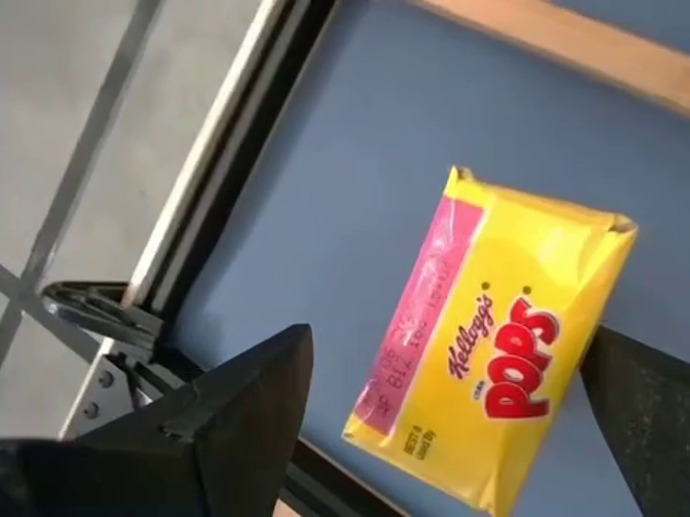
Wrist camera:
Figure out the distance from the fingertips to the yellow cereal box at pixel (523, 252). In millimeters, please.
The gap between the jaw tips and the yellow cereal box at pixel (523, 252) is about 31 mm.
